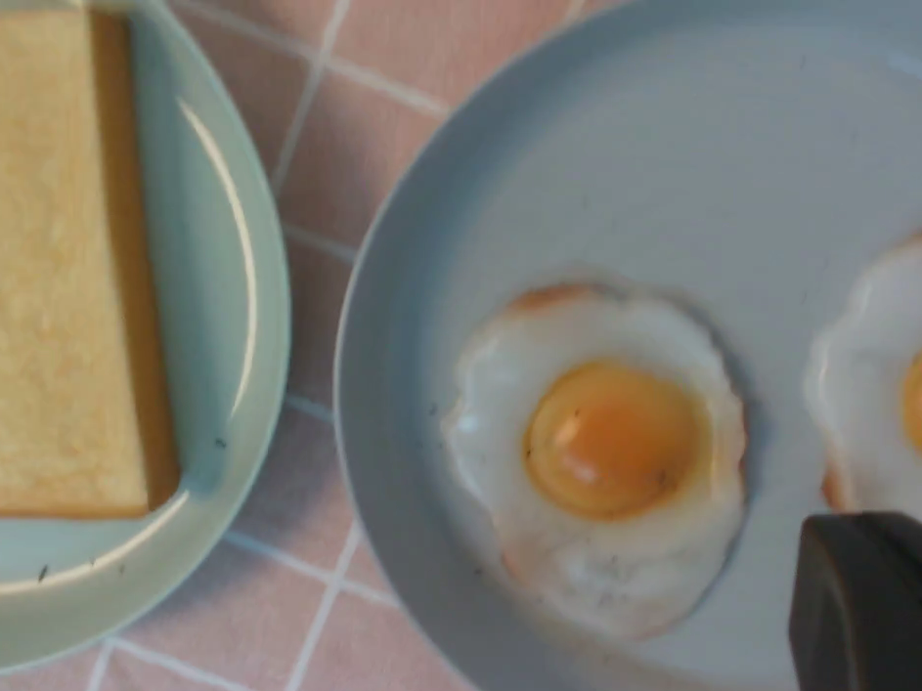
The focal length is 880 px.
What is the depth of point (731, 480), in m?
0.211
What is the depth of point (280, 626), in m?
0.228
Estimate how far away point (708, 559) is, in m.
0.217
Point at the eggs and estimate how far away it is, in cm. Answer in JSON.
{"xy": [615, 439], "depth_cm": 20.7}
